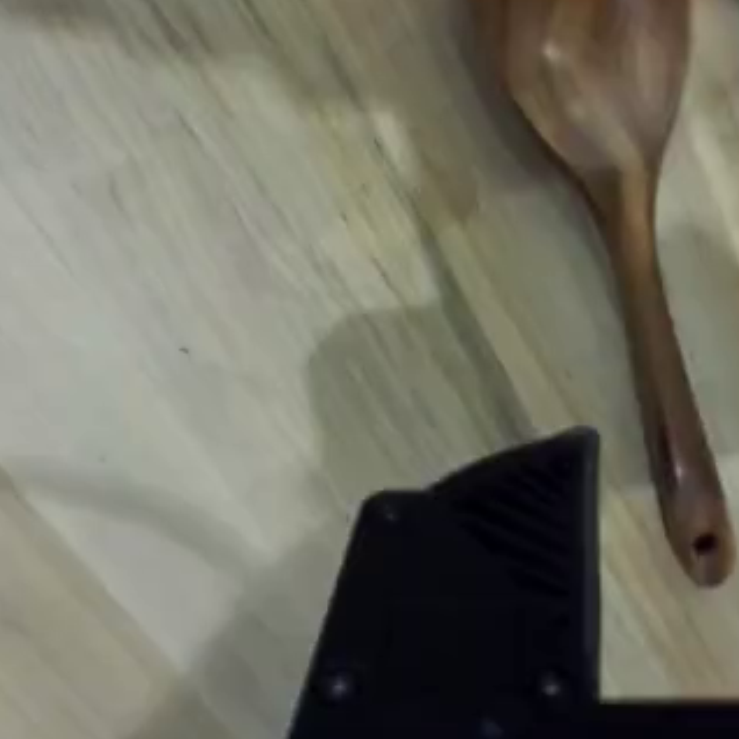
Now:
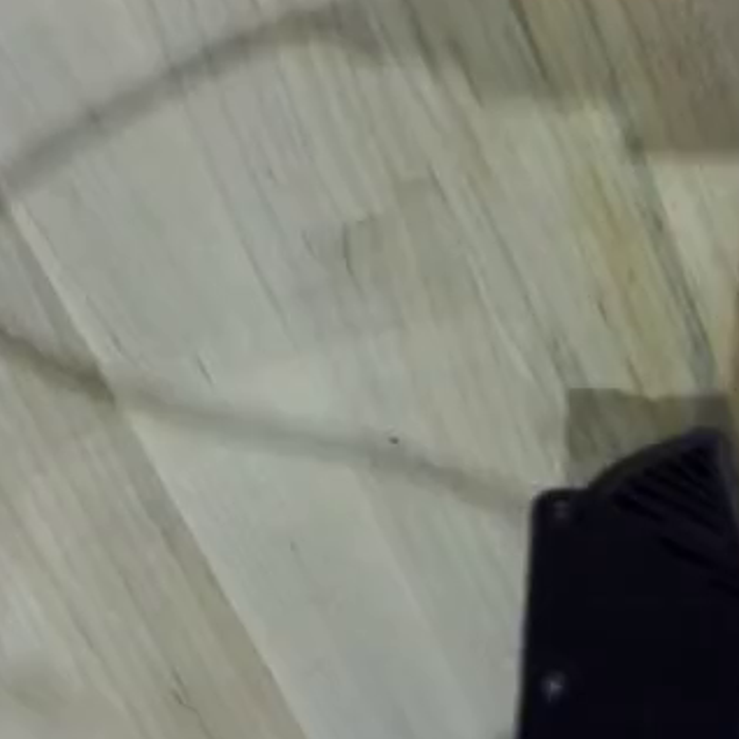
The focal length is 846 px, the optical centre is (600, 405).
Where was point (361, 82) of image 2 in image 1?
[102, 44]
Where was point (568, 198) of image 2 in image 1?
[301, 130]
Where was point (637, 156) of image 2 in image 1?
[352, 93]
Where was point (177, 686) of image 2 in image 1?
[8, 613]
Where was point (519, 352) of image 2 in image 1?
[282, 260]
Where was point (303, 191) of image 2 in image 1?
[62, 142]
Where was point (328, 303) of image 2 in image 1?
[103, 238]
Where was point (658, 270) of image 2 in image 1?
[384, 182]
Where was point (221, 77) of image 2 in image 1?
out of view
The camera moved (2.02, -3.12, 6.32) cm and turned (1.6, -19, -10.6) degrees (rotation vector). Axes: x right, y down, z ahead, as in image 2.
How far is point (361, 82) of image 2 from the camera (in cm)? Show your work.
Match in image 1: (102, 44)
Lens distortion: small
With the camera's turn undone = (102, 44) rotated by (-1.6, 19, 10.6) degrees = (491, 58)
Disparity in x = 491 - 361 = 130 px
Pixels from centre = 491 - 600 = -109 px
Depth = (focal length × move right - pixels from centre × move ahead) / disparity = (846 × 2.02 - (-109) × 6.32) / 130 = (1708.92 - (-688.88)) / 130 = 2397.8 / 130 = 18.4 cm
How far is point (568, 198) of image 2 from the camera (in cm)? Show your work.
Match in image 1: (301, 130)
Lens distortion: small
With the camera's turn undone = (301, 130) rotated by (-1.6, 19, 10.6) degrees = (642, 146)
Disparity in x = 642 - 568 = 74 px
Pixels from centre = 642 - 600 = 42 px
Depth = (focal length × move right - pixels from centre × move ahead) / disparity = (846 × 2.02 - 42 × 6.32) / 74 = (1708.92 - 265.44) / 74 = 1443.48 / 74 = 19.5 cm
